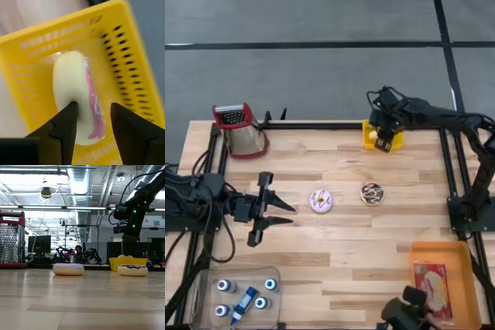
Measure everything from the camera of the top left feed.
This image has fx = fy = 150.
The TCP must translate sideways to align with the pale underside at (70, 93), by 1.8 cm to the left.
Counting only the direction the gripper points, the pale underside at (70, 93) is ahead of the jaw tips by 0.7 cm.
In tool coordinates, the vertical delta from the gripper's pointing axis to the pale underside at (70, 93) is 0.9 cm up.
